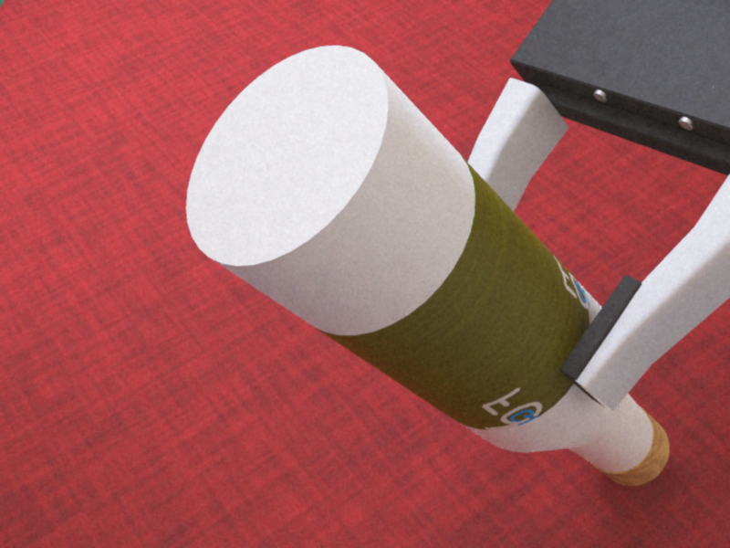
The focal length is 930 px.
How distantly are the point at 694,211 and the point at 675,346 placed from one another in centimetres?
8.9

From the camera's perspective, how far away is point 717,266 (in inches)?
10.32

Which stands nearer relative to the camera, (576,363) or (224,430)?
(576,363)

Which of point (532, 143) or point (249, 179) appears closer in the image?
point (249, 179)

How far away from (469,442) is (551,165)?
0.587ft

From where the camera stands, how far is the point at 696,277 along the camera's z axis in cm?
26.1

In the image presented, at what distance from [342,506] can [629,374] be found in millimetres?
154

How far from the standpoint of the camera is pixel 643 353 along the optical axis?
0.895 ft

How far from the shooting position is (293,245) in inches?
7.97

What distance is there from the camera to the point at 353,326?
0.231m

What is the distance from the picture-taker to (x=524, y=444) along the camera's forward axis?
0.975 feet

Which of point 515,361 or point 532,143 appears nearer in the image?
point 515,361

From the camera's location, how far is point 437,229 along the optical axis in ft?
0.719

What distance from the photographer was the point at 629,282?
270mm

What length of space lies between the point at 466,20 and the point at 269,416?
31.0 centimetres

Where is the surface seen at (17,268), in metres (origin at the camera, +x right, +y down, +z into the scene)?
(-0.176, -0.003, 0.474)

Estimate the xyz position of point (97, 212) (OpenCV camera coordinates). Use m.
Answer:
(-0.143, -0.033, 0.498)
